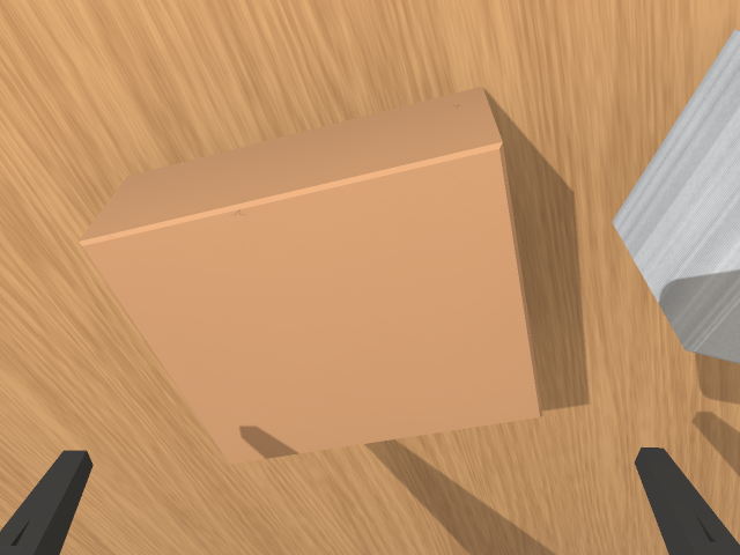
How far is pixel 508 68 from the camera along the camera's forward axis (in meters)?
0.125

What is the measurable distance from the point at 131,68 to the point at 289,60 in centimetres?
3.4

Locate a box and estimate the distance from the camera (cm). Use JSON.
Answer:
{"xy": [332, 281], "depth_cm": 12.3}

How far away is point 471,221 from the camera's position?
0.113 meters

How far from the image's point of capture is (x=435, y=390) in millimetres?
142

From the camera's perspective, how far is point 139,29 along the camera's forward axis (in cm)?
12.2

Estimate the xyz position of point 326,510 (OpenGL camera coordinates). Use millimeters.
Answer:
(-17, -89, -227)

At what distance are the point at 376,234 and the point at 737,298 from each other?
0.211 feet

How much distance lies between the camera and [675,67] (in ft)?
0.406

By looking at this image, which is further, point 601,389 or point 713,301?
point 601,389

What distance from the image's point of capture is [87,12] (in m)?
0.120

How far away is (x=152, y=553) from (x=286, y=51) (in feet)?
0.721

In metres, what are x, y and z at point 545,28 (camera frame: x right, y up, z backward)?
(0.035, 0.050, -0.120)

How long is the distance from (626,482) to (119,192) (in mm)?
191

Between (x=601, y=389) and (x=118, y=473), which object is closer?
(x=601, y=389)

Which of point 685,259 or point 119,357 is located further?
point 119,357

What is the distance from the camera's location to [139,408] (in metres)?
0.194

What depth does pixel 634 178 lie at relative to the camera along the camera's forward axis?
0.458ft
